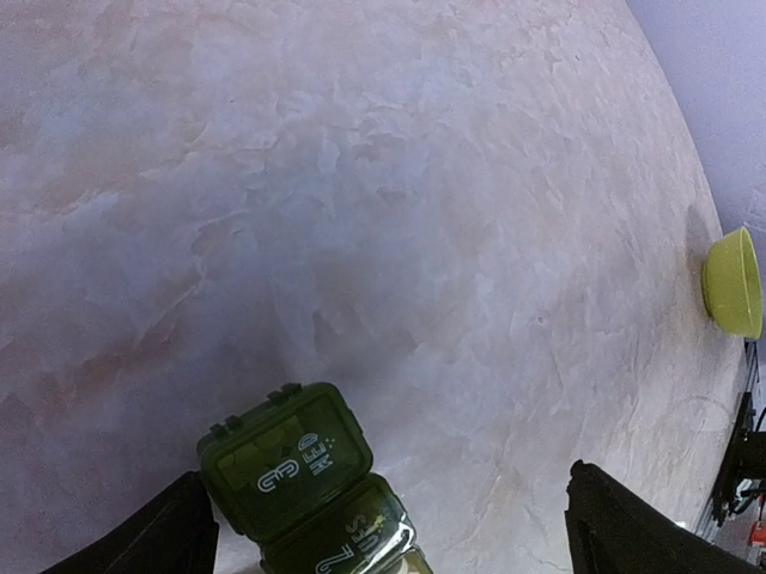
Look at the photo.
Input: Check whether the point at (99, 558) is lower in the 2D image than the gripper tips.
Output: yes
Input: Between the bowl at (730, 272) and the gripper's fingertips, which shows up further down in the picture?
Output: the gripper's fingertips
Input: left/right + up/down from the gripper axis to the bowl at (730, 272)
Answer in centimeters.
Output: right: 32 / down: 3
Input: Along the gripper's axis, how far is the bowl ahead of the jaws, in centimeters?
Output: 21
